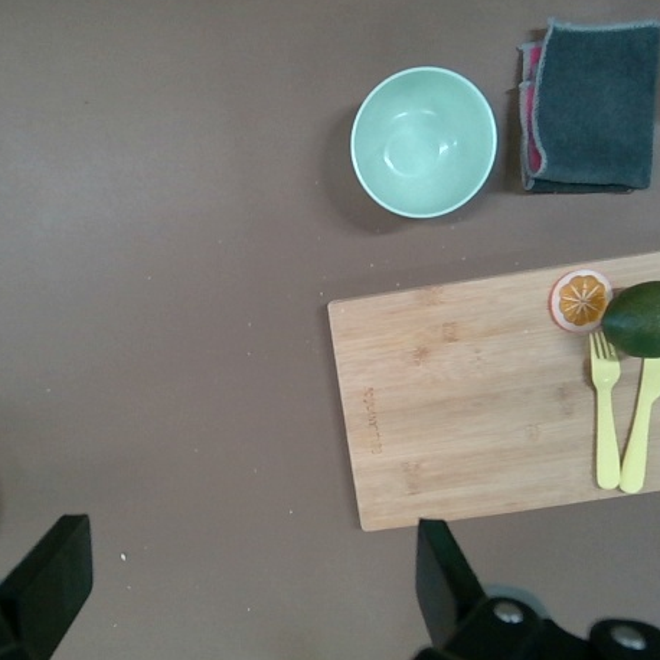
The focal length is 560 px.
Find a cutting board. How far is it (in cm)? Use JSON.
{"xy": [467, 392], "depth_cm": 53.7}
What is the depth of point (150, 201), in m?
0.527
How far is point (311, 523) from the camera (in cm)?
58.2
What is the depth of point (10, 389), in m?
0.566
